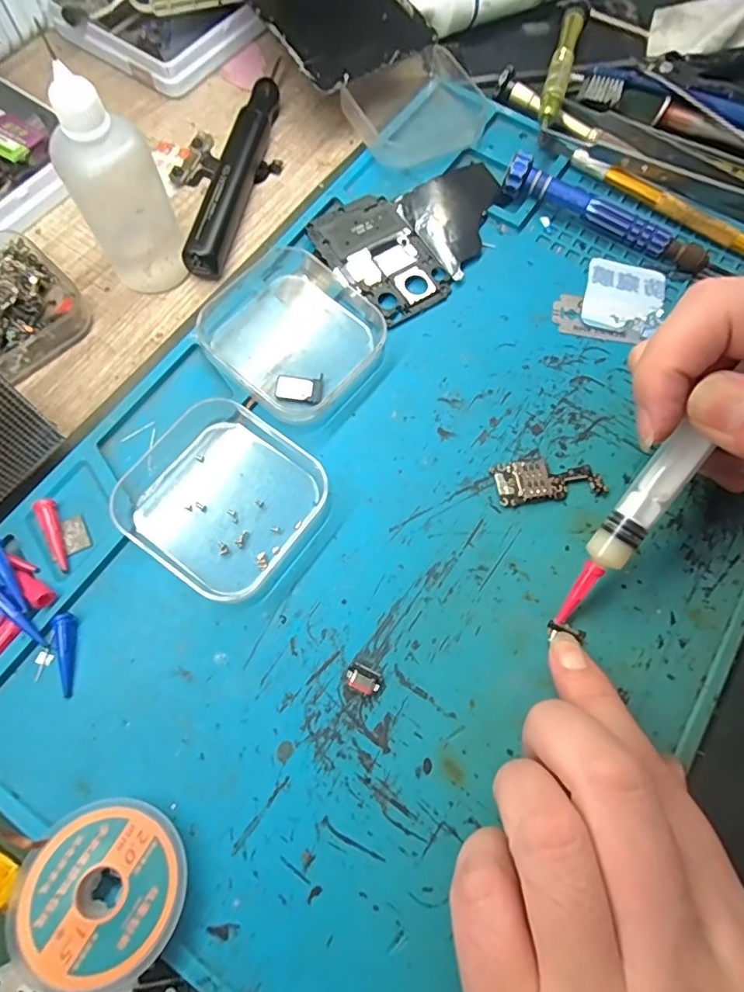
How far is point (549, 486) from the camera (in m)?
0.20
